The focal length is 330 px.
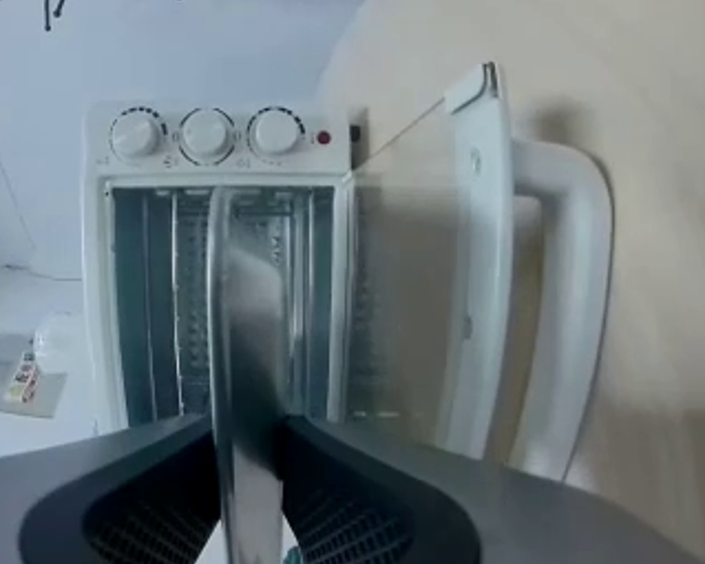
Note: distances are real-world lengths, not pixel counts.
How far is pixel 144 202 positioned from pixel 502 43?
1.066 feet

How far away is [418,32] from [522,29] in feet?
0.336

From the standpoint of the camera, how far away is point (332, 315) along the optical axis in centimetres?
32.1

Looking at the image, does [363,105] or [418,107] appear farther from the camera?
[363,105]

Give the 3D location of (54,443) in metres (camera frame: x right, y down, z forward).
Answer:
(-1.077, 0.652, 0.882)

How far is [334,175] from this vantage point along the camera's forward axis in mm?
297

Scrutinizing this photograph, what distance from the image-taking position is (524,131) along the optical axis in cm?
13.8

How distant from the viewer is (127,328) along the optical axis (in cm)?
27.7

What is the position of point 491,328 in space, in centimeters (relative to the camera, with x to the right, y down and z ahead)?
(4.1, 1.3, 9.8)

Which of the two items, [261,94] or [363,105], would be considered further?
[261,94]

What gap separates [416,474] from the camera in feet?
0.248

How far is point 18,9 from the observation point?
62.9cm

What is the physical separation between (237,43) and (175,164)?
1155mm

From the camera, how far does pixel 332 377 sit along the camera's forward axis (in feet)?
1.051

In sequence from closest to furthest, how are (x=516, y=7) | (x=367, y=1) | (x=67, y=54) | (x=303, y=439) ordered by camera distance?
(x=303, y=439)
(x=516, y=7)
(x=367, y=1)
(x=67, y=54)

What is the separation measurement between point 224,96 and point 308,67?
1.175 feet

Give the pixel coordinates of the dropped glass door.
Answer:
(436, 279)

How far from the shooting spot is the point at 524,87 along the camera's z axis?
0.133m
